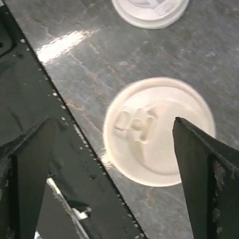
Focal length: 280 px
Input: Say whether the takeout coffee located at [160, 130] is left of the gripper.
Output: no
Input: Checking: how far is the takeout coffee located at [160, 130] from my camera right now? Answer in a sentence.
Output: Along the camera's viewing axis, the takeout coffee located at [160, 130] is 217 millimetres out.
